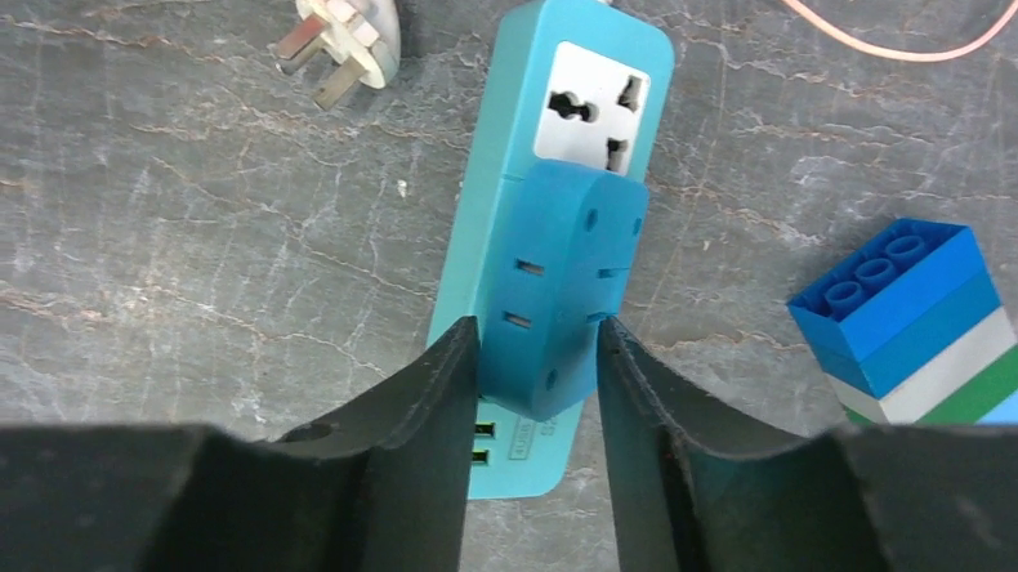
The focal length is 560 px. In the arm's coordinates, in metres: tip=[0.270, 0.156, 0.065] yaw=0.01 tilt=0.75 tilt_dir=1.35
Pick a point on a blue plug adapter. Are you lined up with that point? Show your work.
Blue plug adapter: pixel (561, 276)
Going straight down, the gripper lands at: (537, 327)
Gap right in the picture ≈ 0.003 m
Gap up in the picture ≈ 0.017 m
Picture right, in the arm's axes = (cos(yaw), sin(yaw)) = (cos(0.01), sin(0.01)) = (1.000, 0.010)
Picture up, in the arm's axes = (-sin(yaw), cos(yaw)) = (-0.010, 1.000)
Move = gap right × picture right + gap up × picture up = 0.003 × (1.000, 0.010) + 0.017 × (-0.010, 1.000) = (0.003, 0.017) m
New position = tip + move = (0.270, 0.156) + (0.003, 0.017) = (0.273, 0.173) m
Length of the move = √(0.003² + 0.017²) = 0.017 m
Lined up (within 0.02 m)? 0.017 < 0.02, so yes
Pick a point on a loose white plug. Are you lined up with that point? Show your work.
Loose white plug: pixel (339, 44)
Going straight down, the gripper lands at: (537, 327)
Gap right in the picture ≈ -0.051 m
Gap up in the picture ≈ 0.080 m
Picture right, in the arm's axes = (cos(yaw), sin(yaw)) = (cos(0.01), sin(0.01)) = (1.000, 0.010)
Picture up, in the arm's axes = (-sin(yaw), cos(yaw)) = (-0.010, 1.000)
Move = gap right × picture right + gap up × picture up = -0.051 × (1.000, 0.010) + 0.080 × (-0.010, 1.000) = (-0.052, 0.079) m
New position = tip + move = (0.270, 0.156) + (-0.052, 0.079) = (0.218, 0.235) m
Length of the move = √((-0.052)² + 0.079²) = 0.095 m
Lined up (within 0.02 m)? 0.095 ≥ 0.02, so no
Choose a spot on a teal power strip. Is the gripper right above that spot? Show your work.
Teal power strip: pixel (579, 44)
Going straight down, the gripper lands at: (537, 327)
Gap right in the picture ≈ 0.014 m
Gap up in the picture ≈ 0.076 m
Picture right, in the arm's axes = (cos(yaw), sin(yaw)) = (cos(0.01), sin(0.01)) = (1.000, 0.010)
Picture up, in the arm's axes = (-sin(yaw), cos(yaw)) = (-0.010, 1.000)
Move = gap right × picture right + gap up × picture up = 0.014 × (1.000, 0.010) + 0.076 × (-0.010, 1.000) = (0.013, 0.076) m
New position = tip + move = (0.270, 0.156) + (0.013, 0.076) = (0.283, 0.232) m
Length of the move = √(0.013² + 0.076²) = 0.077 m
Lined up (within 0.02 m)? 0.077 ≥ 0.02, so no
